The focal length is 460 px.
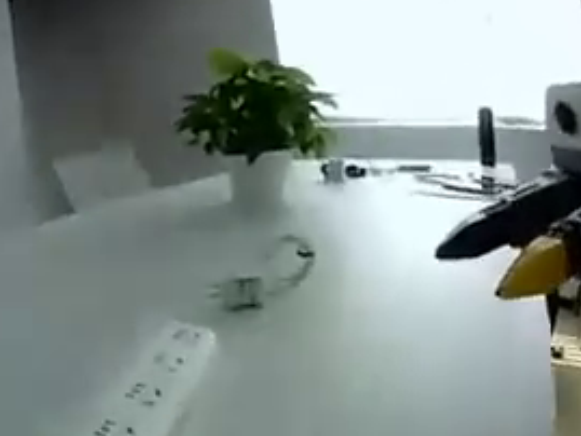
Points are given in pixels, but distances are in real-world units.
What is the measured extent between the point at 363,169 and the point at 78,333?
120.3 centimetres

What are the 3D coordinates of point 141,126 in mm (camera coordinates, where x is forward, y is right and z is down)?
(3014, -1006, -651)

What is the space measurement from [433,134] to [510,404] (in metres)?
2.122

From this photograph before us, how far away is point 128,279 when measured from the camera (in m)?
0.611

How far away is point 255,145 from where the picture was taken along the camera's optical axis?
3.203 ft

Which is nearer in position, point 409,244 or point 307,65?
point 409,244

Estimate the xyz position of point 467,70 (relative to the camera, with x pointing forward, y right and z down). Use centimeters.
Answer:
(222.9, 98.3, -77.5)

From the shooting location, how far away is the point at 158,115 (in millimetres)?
2946

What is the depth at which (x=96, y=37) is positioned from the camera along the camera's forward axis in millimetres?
2964

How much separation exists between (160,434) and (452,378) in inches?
9.06

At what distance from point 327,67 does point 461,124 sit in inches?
32.45

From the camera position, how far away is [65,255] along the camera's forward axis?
29.73 inches

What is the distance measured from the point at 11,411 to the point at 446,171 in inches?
56.62

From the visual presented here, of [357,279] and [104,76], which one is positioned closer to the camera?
[357,279]

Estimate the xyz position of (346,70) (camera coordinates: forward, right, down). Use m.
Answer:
(2.505, 0.353, -0.828)

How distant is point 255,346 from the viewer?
410mm

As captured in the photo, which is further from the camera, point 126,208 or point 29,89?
point 29,89

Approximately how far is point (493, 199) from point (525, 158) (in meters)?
1.370

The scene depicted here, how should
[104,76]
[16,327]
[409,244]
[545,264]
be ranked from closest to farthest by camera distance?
[545,264], [16,327], [409,244], [104,76]

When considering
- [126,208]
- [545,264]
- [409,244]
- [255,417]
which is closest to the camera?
[545,264]

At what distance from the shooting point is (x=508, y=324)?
1.381 ft

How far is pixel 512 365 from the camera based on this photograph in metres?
0.348

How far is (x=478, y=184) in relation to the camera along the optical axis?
4.028 feet
